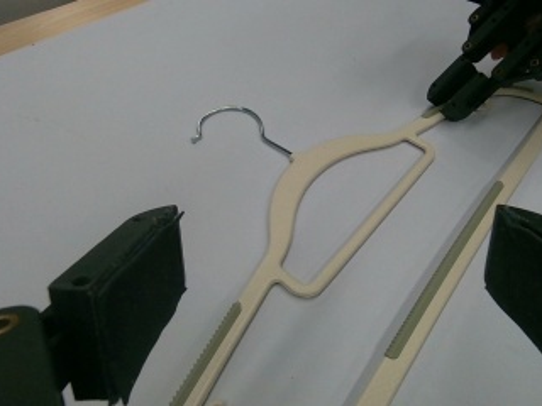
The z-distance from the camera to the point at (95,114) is 28.1 cm.
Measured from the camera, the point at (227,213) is 22.6 cm away.
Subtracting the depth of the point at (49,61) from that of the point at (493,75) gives -7.0 cm.
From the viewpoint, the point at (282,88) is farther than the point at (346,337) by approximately 12.5 cm.
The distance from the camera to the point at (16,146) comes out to 25.9 cm.
